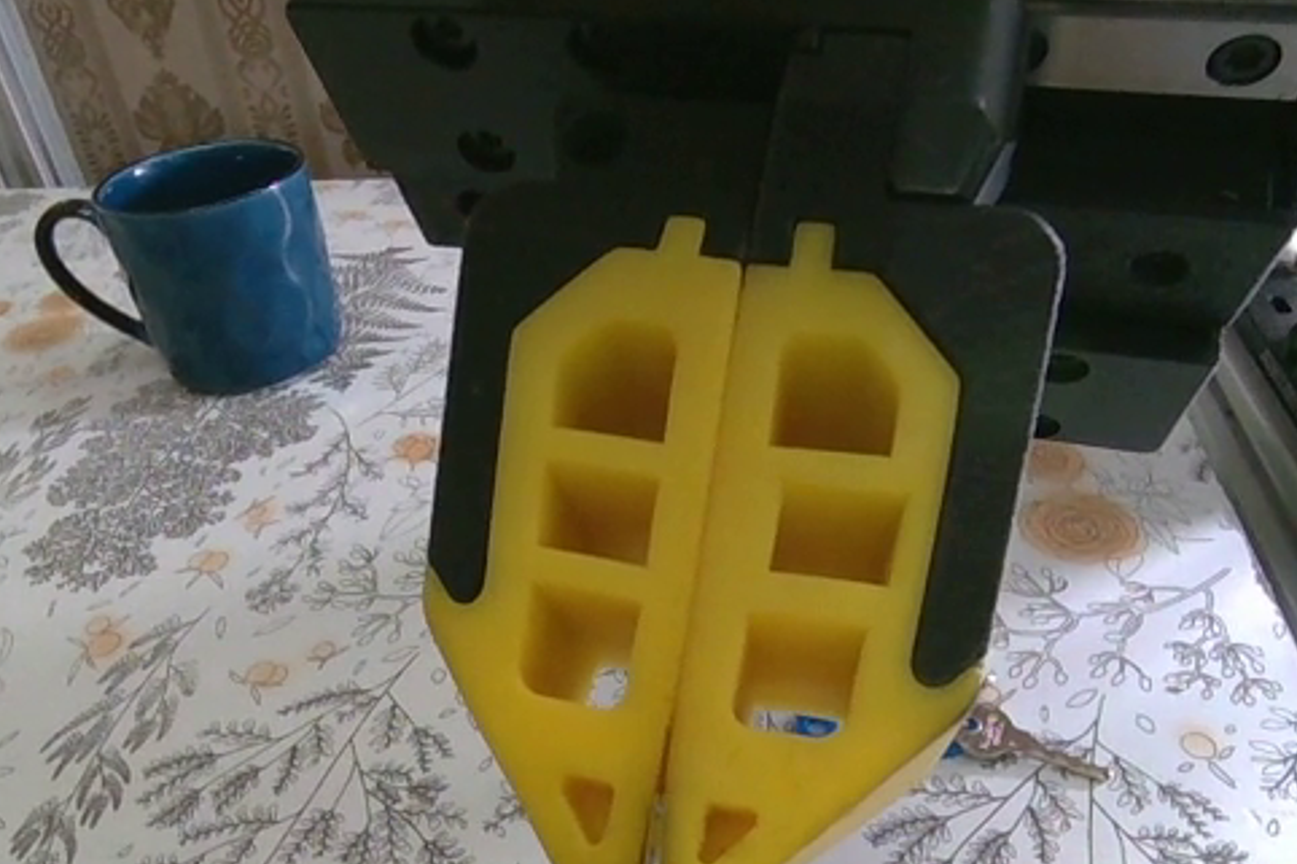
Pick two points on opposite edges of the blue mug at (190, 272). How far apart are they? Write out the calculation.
Actual span: about 11.1 cm
Opposite edges: (158, 158), (225, 393)
Span in the image = sqrt((225 - 158)^2 + (393 - 158)^2) = 244 px
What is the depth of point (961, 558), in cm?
8.8
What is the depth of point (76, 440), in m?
0.448
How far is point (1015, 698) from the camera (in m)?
0.296
